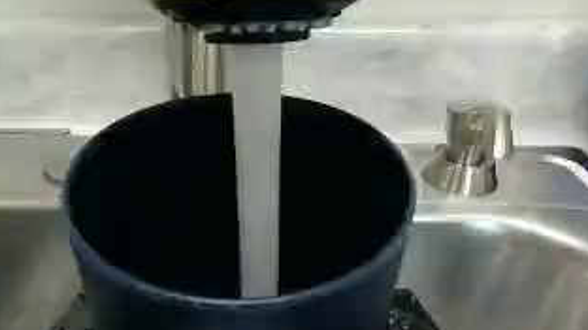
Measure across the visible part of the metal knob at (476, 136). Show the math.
Actual span: about 7.0 cm
Edges: (453, 195), (490, 102)
Apparent span = sqrt((490 - 453)^2 + (195 - 102)^2) = 100 px
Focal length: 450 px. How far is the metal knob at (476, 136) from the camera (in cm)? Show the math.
Depth = focal length * actual span / apparent span = 450 * 7.0 / 100 = 31.5 cm
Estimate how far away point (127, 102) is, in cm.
41.9
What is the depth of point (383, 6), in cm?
38.4
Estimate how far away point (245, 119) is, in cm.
10.6
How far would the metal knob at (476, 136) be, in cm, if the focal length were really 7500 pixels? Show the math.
Depth = focal length * actual span / apparent span = 7500 * 7.0 / 100 = 525.0 cm
